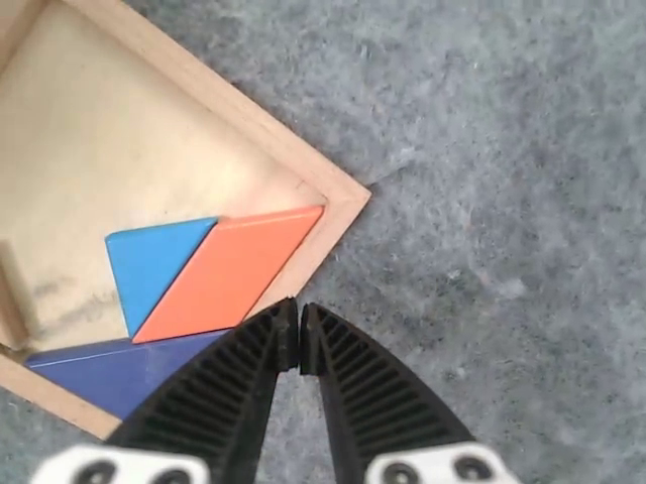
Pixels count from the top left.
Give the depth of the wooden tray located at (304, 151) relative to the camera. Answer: Roughly 14.7 centimetres from the viewpoint.
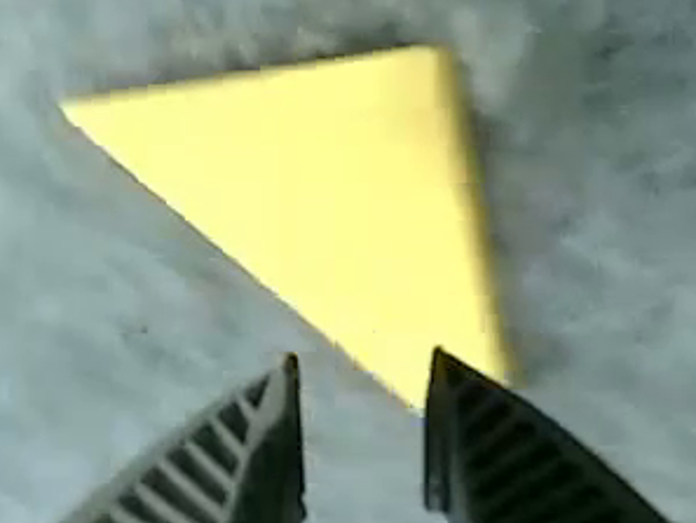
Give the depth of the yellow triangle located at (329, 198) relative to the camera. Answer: Roughly 17.5 centimetres from the viewpoint.
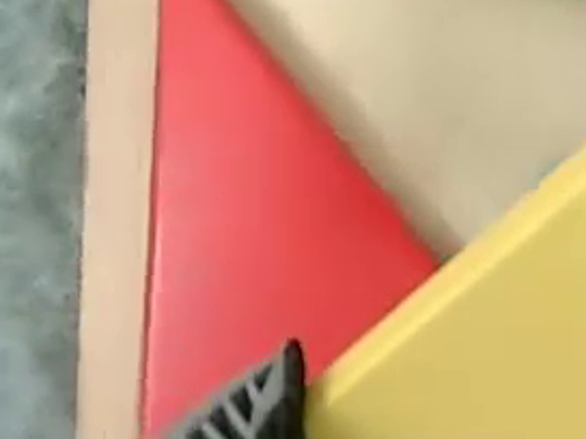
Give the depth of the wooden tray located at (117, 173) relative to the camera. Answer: Roughly 15.2 centimetres from the viewpoint.
